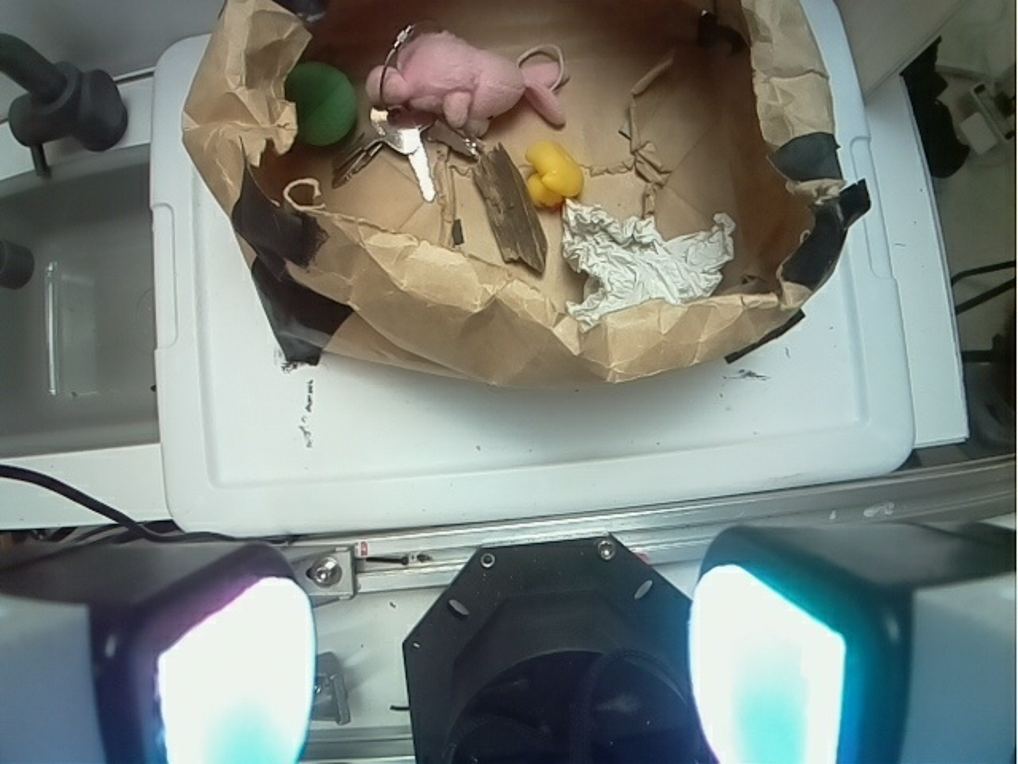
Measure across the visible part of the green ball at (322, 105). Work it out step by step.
Physical span ≈ 4.2 cm
Endpoints: (314, 63), (331, 145)
Span in the image = √((331 − 314)² + (145 − 63)²) = 84 px
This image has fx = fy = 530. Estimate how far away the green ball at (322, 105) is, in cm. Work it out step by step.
Depth = focal length × physical span ÷ span in the image = 530 × 4.2 ÷ 84 = 26.5 cm
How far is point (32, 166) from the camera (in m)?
0.304
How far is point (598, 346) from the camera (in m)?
0.191
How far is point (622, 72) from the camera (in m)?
0.290
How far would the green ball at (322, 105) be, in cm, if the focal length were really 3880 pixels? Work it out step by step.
Depth = focal length × physical span ÷ span in the image = 3880 × 4.2 ÷ 84 = 194.0 cm
